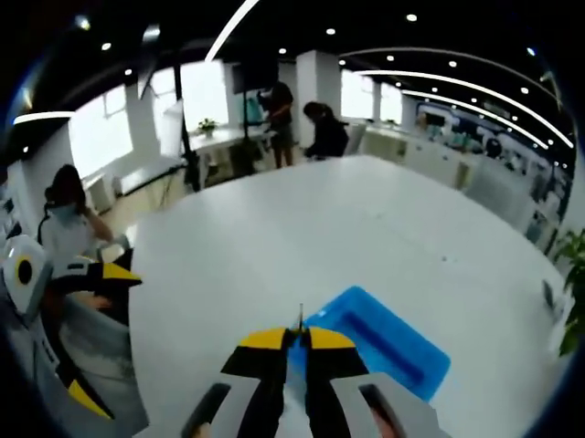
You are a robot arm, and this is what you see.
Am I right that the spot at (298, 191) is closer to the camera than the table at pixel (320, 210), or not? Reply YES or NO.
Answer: NO
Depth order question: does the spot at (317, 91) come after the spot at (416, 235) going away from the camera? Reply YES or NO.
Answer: YES
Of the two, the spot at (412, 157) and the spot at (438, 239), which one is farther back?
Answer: the spot at (412, 157)
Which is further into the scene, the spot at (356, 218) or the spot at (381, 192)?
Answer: the spot at (381, 192)
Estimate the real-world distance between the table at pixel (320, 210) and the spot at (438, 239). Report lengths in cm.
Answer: ~31.8 cm
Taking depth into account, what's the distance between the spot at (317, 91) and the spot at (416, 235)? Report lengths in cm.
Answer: ~369.7 cm
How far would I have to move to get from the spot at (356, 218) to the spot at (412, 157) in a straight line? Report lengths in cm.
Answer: ~237.6 cm
